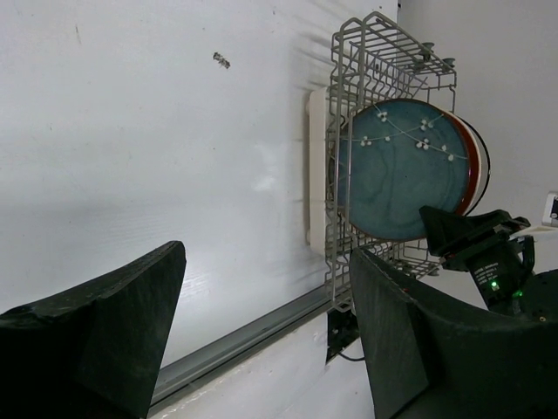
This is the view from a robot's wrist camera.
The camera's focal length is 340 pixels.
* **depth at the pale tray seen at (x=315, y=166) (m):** 0.580
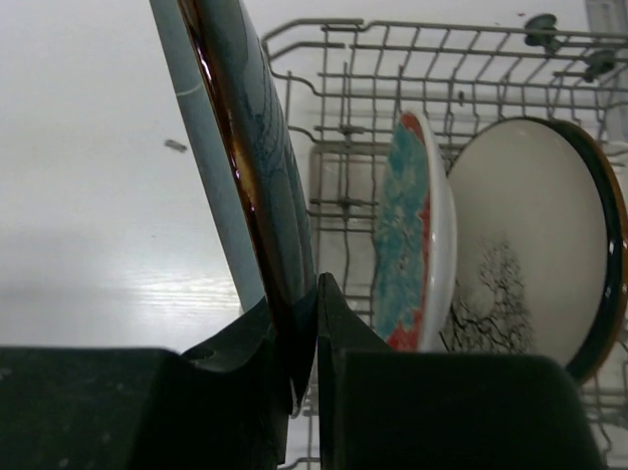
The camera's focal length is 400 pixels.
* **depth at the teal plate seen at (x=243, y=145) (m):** 0.087
